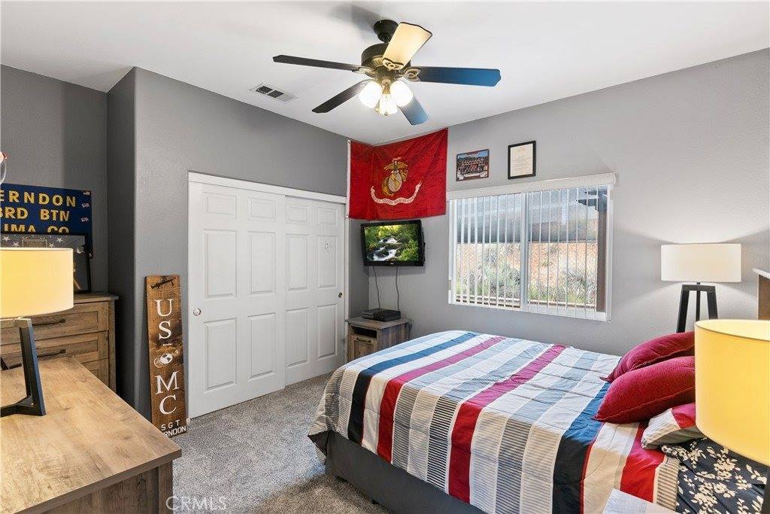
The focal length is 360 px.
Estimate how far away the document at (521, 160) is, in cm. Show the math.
Edges: (521, 142), (521, 178)
Actual size ≈ 33.6 cm
Size in pixels = 178 - 142 = 36 px
Distance from the camera = focal length * actual size / size in pixels = 360 * 33.6 / 36 = 336.0 cm
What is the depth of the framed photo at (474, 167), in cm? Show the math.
Edges: (455, 165), (489, 165)
Actual size ≈ 34.9 cm
Size in pixels = 489 - 455 = 34 px
Distance from the camera = focal length * actual size / size in pixels = 360 * 34.9 / 34 = 369.5 cm
